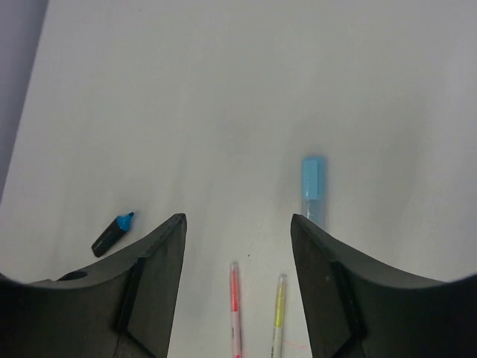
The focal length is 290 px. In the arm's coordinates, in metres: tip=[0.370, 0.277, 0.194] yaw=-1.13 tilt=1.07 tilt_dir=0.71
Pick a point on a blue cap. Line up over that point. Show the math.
Blue cap: at (314, 165)
Where the gripper would land: (315, 221)
Gap right in the image ≈ 0.004 m
Gap up in the image ≈ 0.058 m
Image right, in the arm's axes = (cos(yaw), sin(yaw)) = (cos(-1.13), sin(-1.13)) = (0.427, -0.904)
Image up, in the arm's axes = (-sin(yaw), cos(yaw)) = (0.904, 0.427)
Move = gap right * image right + gap up * image up = 0.004 * (0.427, -0.904) + 0.058 * (0.904, 0.427) = (0.054, 0.021) m
Target = tip + move = (0.370, 0.277) + (0.054, 0.021) = (0.424, 0.298) m
Length of the move = sqrt(0.054^2 + 0.021^2) = 0.058 m
Lined up before moving (within 0.02 m)? 0.058 >= 0.02, so no
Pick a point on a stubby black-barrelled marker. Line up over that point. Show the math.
Stubby black-barrelled marker: at (120, 227)
Where the gripper would land: (315, 221)
Gap right in the image ≈ -0.272 m
Gap up in the image ≈ -0.005 m
Image right, in the arm's axes = (cos(yaw), sin(yaw)) = (cos(-1.13), sin(-1.13)) = (0.427, -0.904)
Image up, in the arm's axes = (-sin(yaw), cos(yaw)) = (0.904, 0.427)
Move = gap right * image right + gap up * image up = -0.272 * (0.427, -0.904) + (-0.005) * (0.904, 0.427) = (-0.121, 0.244) m
Target = tip + move = (0.370, 0.277) + (-0.121, 0.244) = (0.249, 0.521) m
Length of the move = sqrt((-0.121)^2 + 0.244^2) = 0.272 m
Lined up before moving (within 0.02 m)? 0.272 >= 0.02, so no
